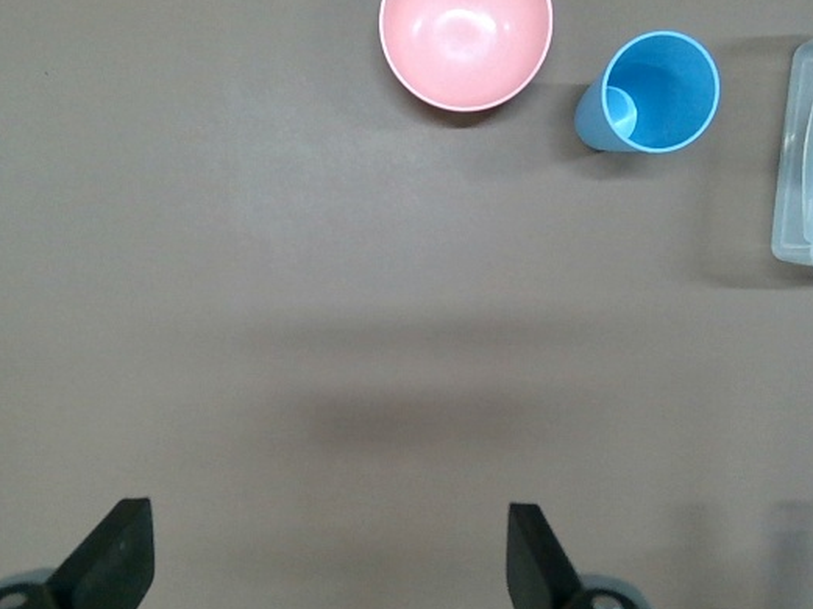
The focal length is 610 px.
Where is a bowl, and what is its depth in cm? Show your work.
Pixel: (467, 0)
Opposite edges: (379, 21), (551, 21)
Apparent size = 551 − 379 = 172 px
Physical size ≈ 13.5 cm
Depth = focal length × physical size ÷ apparent size = 610 × 13.5 ÷ 172 = 47.9 cm
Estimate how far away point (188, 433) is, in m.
0.56
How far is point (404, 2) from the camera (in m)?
0.48
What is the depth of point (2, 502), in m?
0.57
